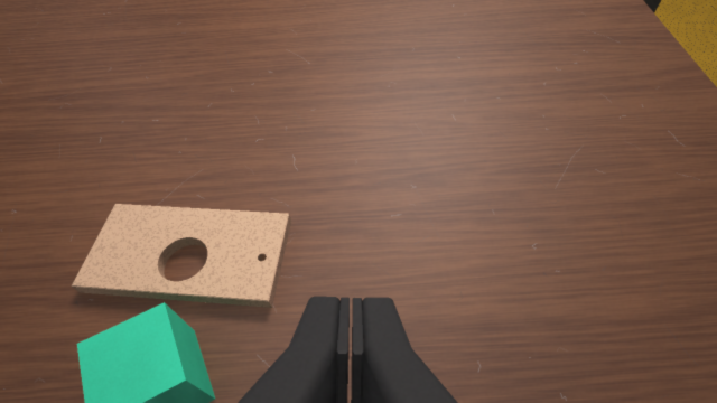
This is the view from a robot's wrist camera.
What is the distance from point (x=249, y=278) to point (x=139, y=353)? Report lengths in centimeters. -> Roughly 6.5 cm
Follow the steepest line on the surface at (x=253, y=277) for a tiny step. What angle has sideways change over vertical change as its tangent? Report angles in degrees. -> Roughly 90°
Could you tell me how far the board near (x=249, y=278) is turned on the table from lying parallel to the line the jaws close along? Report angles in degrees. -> Roughly 5°
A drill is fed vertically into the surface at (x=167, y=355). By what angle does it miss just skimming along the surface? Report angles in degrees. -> Roughly 90°
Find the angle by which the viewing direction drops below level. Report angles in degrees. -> Roughly 54°
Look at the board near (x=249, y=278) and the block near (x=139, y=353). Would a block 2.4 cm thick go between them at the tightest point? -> No
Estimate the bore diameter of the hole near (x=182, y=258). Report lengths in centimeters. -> Roughly 2.8 cm
